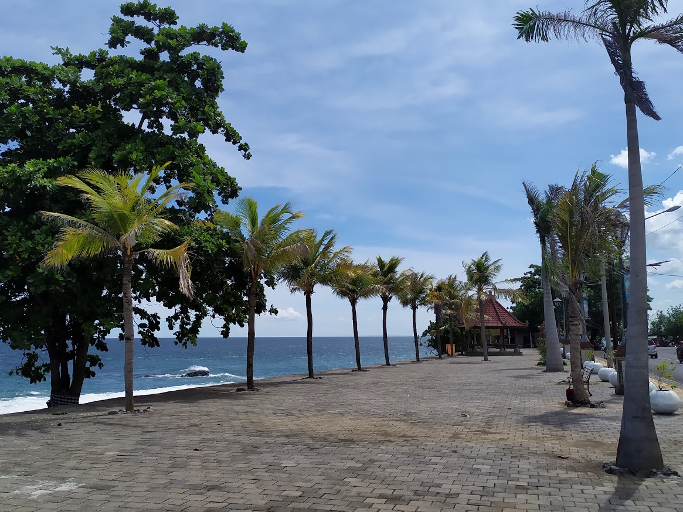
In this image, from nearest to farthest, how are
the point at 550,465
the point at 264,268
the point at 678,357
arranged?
the point at 550,465 < the point at 264,268 < the point at 678,357

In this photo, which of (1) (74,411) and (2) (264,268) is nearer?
(1) (74,411)

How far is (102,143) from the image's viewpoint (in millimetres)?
15416

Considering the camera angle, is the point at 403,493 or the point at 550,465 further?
the point at 550,465

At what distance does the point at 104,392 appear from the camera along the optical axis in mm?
43287

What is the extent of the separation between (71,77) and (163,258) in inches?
276

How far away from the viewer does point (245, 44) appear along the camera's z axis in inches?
701

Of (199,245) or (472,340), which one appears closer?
(199,245)

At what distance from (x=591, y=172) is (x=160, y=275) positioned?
11646 millimetres

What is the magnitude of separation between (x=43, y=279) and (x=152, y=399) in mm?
5118

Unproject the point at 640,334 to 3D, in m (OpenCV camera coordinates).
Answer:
(3.87, 1.01, 8.10)

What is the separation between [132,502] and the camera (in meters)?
6.03

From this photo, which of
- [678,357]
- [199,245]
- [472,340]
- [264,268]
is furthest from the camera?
[472,340]

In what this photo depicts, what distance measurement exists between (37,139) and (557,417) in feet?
47.3

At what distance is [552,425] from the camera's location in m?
11.6

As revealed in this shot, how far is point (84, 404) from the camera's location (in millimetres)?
15817

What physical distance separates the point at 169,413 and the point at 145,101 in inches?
317

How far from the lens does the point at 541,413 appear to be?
13.4 meters

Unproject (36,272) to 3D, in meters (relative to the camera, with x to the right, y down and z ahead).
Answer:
(-7.16, 0.40, 13.47)

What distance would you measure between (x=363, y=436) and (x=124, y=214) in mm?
6796

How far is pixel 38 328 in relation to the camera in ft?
47.7

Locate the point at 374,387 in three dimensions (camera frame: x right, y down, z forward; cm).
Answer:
(112, 463, 2136)

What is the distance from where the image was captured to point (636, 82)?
322 inches
